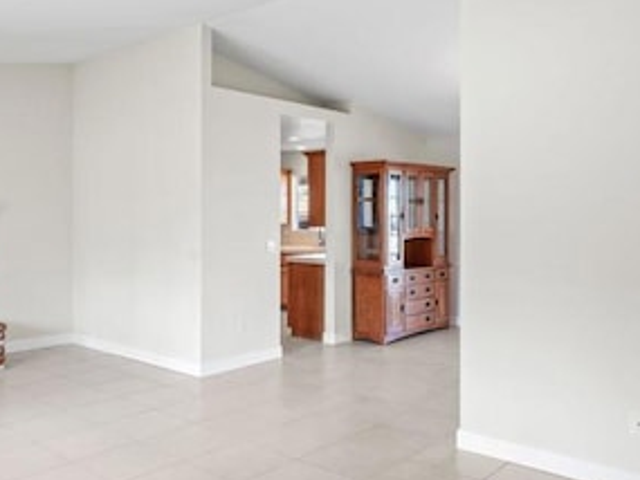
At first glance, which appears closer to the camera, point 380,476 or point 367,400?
point 380,476

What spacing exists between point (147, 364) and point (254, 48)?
9.65 feet

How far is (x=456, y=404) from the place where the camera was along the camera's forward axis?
474 centimetres

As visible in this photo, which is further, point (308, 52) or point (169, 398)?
point (308, 52)

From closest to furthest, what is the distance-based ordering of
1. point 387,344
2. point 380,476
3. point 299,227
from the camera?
point 380,476 → point 387,344 → point 299,227

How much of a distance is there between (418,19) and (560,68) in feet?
5.97

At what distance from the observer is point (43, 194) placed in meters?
6.39

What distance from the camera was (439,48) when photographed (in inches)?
217

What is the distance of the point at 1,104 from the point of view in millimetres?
6101

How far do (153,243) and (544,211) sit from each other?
11.2 ft

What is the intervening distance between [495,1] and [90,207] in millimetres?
4299

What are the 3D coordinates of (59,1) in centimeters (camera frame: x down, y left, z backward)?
(-150, 165, -411)

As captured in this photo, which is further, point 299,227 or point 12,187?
point 299,227

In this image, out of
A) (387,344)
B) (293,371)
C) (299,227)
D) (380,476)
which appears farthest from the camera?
(299,227)

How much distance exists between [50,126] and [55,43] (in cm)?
128

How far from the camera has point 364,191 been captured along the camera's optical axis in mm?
7056

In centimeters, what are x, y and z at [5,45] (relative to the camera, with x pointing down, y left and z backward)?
(-156, 253, -520)

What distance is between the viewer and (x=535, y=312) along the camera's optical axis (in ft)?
11.7

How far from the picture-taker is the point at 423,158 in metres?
8.27

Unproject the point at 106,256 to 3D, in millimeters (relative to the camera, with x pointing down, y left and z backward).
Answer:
(164, 2052, -6233)

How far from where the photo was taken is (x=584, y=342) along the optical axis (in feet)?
11.2

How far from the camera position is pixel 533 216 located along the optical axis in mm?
3570

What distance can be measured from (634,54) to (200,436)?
3.05 m
